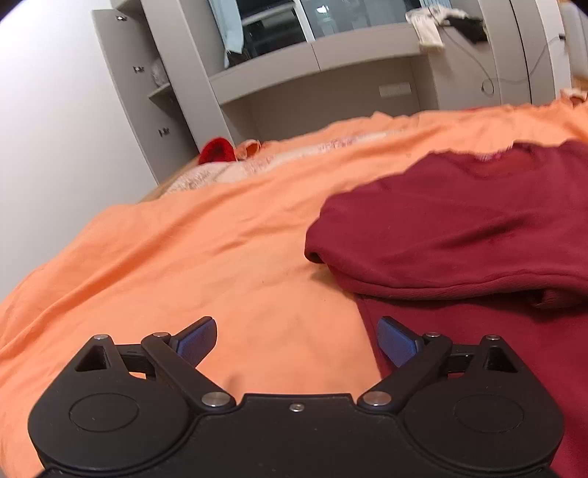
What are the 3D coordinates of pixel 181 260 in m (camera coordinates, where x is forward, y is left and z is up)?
(0.343, 0.157, -0.007)

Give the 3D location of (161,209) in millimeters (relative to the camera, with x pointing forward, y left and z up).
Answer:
(506, 281, 93)

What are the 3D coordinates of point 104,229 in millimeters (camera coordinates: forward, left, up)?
(440, 382, 49)

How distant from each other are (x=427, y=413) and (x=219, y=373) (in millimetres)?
154

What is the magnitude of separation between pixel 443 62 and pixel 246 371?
179.0 centimetres

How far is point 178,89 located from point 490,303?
198.9cm

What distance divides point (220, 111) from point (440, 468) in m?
1.895

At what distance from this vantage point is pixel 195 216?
16.79 inches

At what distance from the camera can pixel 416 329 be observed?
0.510ft

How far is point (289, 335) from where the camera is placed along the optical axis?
19.0 centimetres

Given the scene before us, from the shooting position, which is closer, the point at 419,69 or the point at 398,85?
the point at 419,69

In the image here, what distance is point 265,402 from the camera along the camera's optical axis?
0.200 ft

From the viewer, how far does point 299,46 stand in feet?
4.185

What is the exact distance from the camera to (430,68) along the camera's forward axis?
3.996 feet

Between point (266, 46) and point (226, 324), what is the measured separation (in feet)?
8.023

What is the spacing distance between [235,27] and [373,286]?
214.2 cm

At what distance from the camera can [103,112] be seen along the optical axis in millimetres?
1216

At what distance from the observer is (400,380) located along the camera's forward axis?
0.070 metres

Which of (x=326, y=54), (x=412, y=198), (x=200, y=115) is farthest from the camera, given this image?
(x=200, y=115)

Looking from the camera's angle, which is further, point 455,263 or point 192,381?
point 455,263

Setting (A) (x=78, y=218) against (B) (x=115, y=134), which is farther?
(B) (x=115, y=134)

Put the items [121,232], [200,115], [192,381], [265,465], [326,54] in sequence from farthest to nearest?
[200,115] > [326,54] > [121,232] > [192,381] > [265,465]

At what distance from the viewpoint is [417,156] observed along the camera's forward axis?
0.403m
